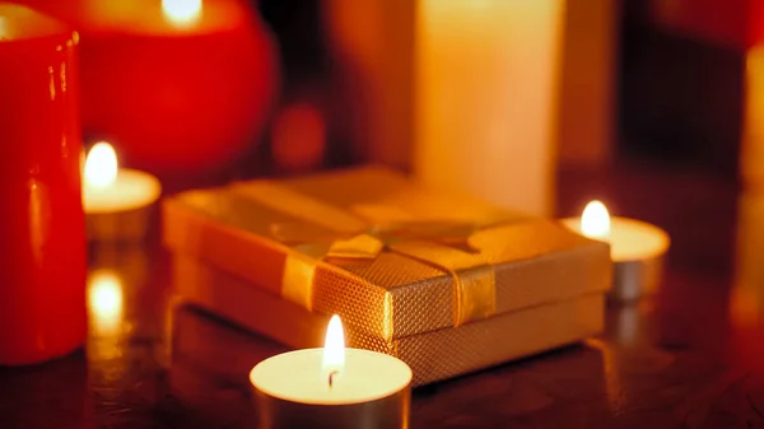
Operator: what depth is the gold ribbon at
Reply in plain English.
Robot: About 51.9 centimetres from the camera.
